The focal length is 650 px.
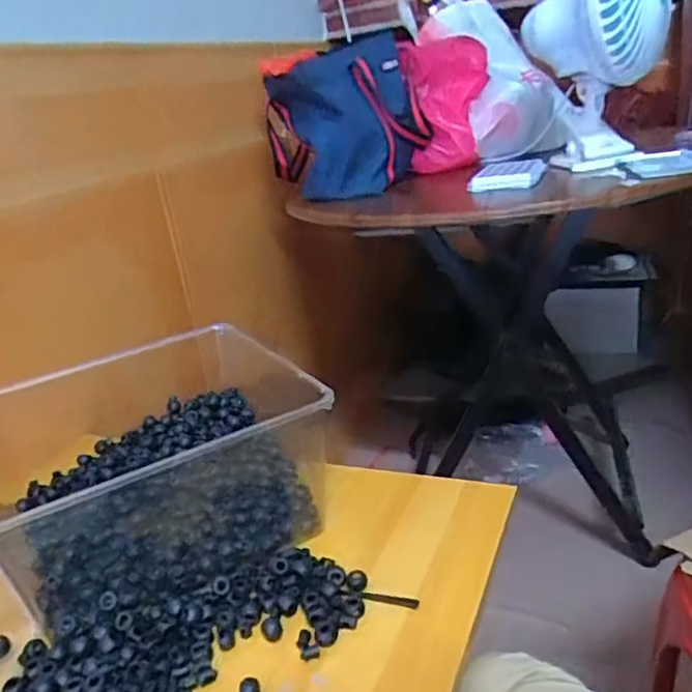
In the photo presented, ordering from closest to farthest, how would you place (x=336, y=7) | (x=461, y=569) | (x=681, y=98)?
(x=461, y=569) < (x=336, y=7) < (x=681, y=98)

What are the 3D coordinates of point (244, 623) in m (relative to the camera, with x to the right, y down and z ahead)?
(-0.081, 0.223, 0.520)

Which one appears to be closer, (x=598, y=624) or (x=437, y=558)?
(x=437, y=558)

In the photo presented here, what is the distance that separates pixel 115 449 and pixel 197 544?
200 millimetres

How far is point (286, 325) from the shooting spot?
1.779 meters

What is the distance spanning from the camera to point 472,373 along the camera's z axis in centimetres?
182.3

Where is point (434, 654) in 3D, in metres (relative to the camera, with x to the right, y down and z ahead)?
(0.068, 0.235, 0.494)

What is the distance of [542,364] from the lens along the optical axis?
1636mm

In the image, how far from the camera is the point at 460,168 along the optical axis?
3.673ft

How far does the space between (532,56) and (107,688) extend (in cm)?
97.9

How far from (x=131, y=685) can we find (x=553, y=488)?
1191 millimetres

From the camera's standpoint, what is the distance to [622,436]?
1621 mm

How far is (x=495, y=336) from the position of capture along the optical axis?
5.447ft

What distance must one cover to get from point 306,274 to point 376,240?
0.236 metres

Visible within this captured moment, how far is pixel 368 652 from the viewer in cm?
49.6

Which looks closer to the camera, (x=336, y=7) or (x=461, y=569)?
(x=461, y=569)

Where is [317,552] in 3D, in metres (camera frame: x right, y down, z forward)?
(-0.026, 0.192, 0.600)

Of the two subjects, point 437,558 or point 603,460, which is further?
point 603,460

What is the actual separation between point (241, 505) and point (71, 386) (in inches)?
15.12

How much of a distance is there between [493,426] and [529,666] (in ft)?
3.723

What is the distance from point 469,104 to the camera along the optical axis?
107.8cm

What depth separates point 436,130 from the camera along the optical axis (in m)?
1.089

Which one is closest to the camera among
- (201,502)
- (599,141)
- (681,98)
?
(201,502)
